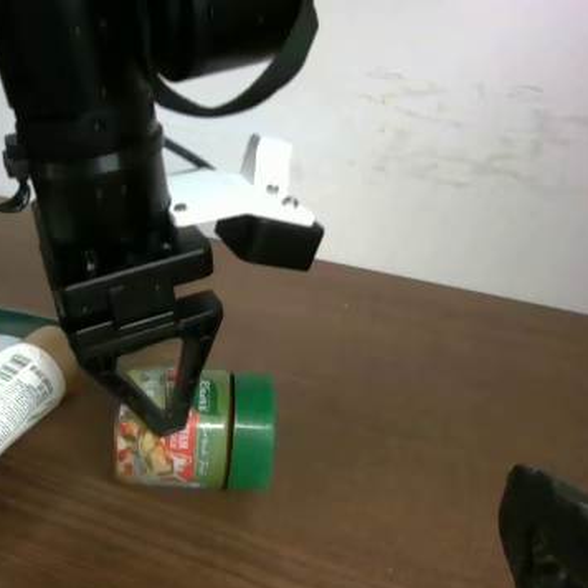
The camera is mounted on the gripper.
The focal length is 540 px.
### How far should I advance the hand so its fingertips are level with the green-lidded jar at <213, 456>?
That'd be 154 millimeters.

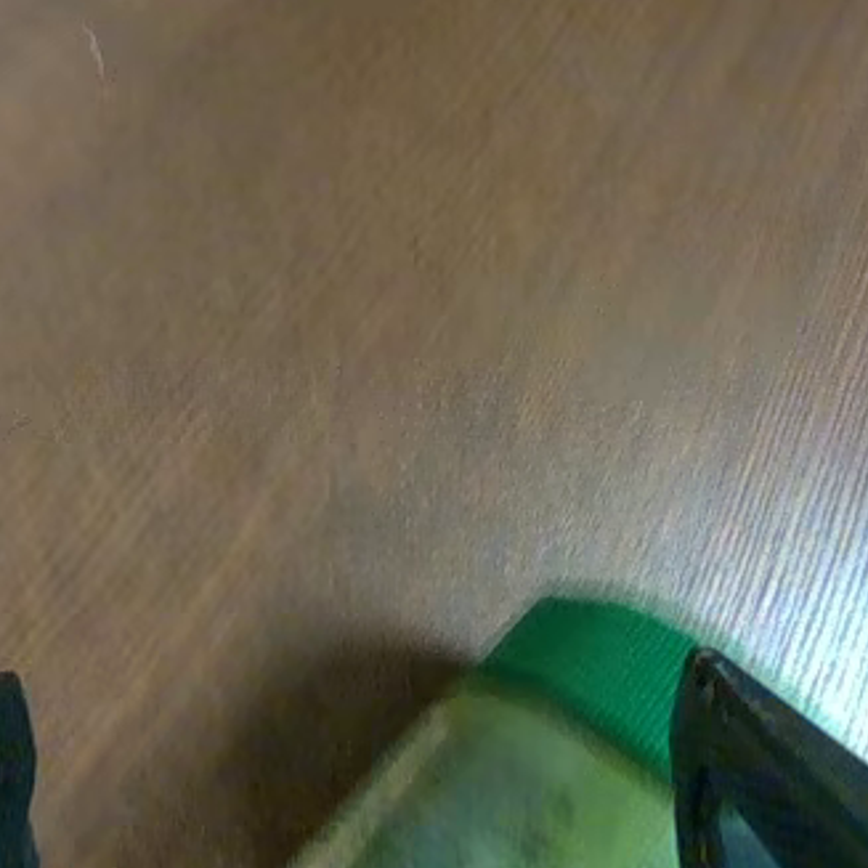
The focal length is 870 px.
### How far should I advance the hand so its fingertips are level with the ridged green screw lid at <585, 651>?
That'd be 45 millimeters.

